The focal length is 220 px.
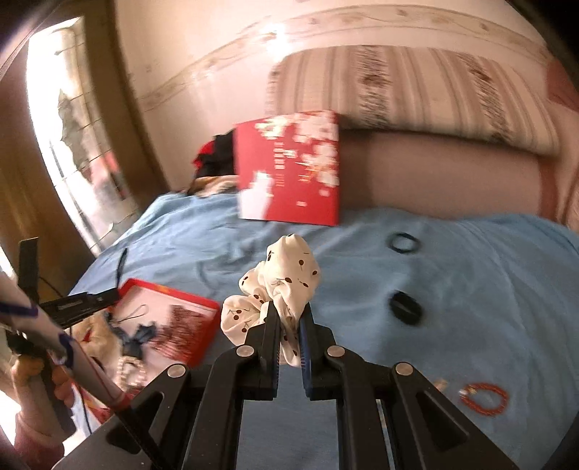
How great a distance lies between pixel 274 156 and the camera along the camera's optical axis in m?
0.434

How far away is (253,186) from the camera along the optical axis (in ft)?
1.572

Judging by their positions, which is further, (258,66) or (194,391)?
(258,66)

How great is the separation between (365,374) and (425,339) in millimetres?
211

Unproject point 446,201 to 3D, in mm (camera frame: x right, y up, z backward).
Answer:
(352, 106, -386)

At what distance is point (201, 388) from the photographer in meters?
0.062

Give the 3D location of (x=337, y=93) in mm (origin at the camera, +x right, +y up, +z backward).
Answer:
(107, 327, -371)

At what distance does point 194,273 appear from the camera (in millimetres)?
393

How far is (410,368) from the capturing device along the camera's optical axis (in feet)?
0.205

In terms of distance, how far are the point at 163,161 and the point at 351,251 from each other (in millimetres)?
1188

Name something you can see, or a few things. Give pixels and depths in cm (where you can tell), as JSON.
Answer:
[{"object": "white cherry-print scrunchie", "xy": [285, 274], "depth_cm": 11.4}, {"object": "red bead bracelet", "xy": [483, 397]}, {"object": "tray", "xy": [173, 293], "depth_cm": 34.1}]

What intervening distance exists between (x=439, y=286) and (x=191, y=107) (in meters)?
1.137

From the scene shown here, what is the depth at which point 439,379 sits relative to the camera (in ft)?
0.559

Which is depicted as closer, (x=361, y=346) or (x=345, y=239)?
(x=361, y=346)

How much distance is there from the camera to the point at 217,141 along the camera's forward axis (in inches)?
30.11

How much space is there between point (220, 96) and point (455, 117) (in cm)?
85.4

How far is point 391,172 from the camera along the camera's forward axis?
423 millimetres

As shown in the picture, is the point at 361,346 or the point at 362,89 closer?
the point at 361,346
